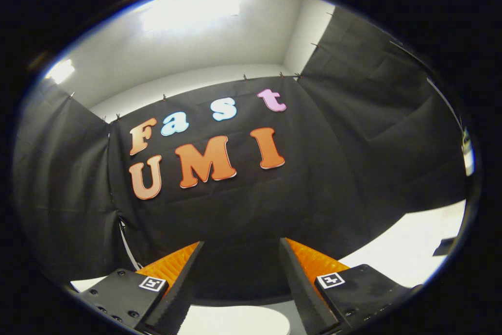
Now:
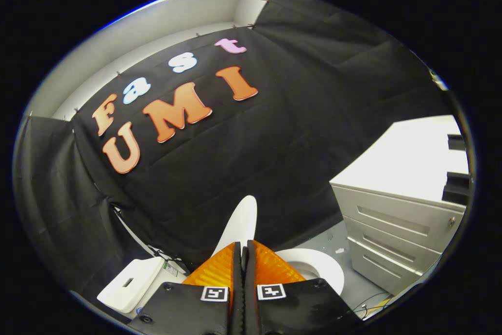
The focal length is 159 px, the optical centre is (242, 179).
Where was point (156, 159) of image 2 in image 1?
[173, 200]
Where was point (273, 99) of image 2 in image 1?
[296, 173]
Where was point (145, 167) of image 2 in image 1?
[161, 203]
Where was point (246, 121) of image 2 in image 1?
[265, 190]
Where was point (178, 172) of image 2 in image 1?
[189, 218]
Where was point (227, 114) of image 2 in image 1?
[249, 179]
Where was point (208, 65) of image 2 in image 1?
[245, 120]
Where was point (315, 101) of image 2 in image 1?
[336, 179]
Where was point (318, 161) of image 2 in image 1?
[321, 239]
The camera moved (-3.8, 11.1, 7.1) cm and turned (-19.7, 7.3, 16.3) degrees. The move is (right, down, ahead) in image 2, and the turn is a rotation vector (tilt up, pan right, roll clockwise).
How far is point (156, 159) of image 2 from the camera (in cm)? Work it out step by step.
Same point in image 1: (173, 200)
Lens distortion: too large to triangulate
Depth by eye ≈ 88.0 cm
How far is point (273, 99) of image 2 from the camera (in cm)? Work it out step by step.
Same point in image 1: (296, 173)
Lens distortion: too large to triangulate
Depth by eye ≈ 85.2 cm
